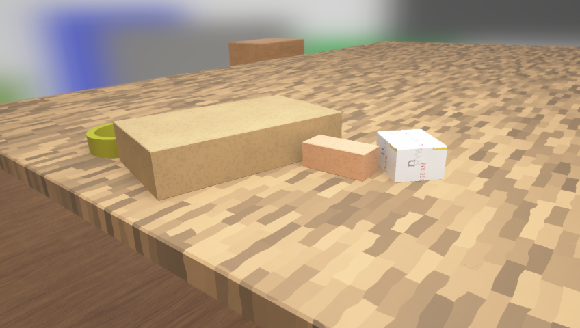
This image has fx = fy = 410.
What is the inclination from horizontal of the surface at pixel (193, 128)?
0°.

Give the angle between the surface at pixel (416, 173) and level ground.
90°.

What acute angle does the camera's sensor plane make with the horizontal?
69°.

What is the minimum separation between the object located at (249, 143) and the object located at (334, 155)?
0.5 cm.

